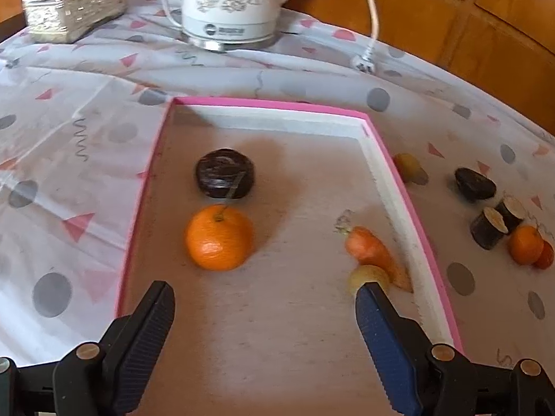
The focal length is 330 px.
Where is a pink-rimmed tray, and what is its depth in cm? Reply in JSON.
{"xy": [265, 409], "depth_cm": 14.8}
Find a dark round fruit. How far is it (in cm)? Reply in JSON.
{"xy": [220, 168], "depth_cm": 23.1}
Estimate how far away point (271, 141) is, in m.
0.294
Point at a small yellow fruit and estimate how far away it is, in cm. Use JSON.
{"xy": [365, 273], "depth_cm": 19.0}
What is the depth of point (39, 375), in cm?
6.1
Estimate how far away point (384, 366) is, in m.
0.081
